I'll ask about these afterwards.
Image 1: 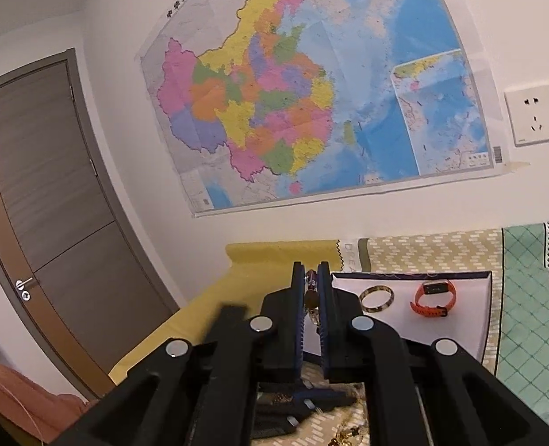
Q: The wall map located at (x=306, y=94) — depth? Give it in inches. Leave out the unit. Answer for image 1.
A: 18.7
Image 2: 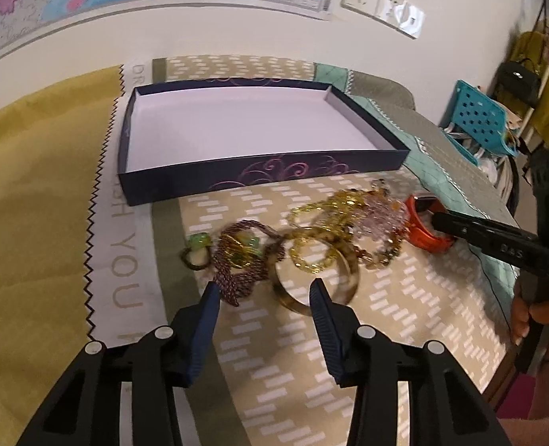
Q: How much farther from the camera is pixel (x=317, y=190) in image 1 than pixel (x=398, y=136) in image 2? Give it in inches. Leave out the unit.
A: 9.6
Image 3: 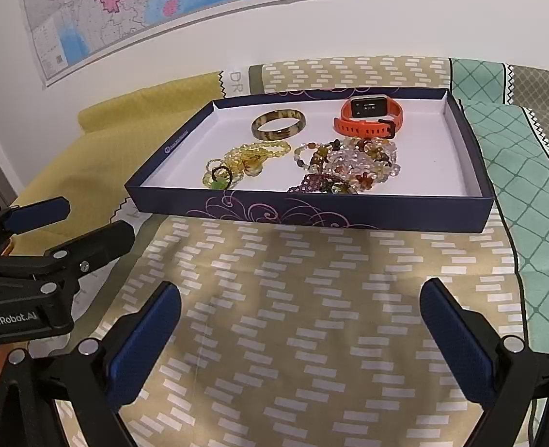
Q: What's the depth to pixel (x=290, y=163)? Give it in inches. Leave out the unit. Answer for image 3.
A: 10.7
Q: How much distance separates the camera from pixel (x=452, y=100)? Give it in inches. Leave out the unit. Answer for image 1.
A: 12.6
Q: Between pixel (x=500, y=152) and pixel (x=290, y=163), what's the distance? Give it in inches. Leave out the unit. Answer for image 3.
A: 7.8
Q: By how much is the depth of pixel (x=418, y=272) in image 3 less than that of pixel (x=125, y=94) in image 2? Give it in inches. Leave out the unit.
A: 5.1
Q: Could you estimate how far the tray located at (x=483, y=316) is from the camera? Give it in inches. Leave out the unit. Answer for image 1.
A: 11.0
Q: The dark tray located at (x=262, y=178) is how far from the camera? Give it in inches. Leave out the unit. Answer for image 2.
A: 7.8
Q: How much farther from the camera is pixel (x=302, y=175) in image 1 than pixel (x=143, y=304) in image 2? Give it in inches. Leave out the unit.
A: 18.2
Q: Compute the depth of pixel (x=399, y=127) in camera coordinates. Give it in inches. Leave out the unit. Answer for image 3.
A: 10.6
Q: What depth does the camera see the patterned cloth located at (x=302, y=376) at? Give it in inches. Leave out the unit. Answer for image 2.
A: 4.6
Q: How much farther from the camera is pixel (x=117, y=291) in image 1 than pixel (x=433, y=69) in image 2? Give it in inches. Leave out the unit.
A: 36.0
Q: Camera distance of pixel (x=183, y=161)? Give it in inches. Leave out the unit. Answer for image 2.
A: 8.0
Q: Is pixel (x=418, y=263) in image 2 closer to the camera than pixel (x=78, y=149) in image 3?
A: yep
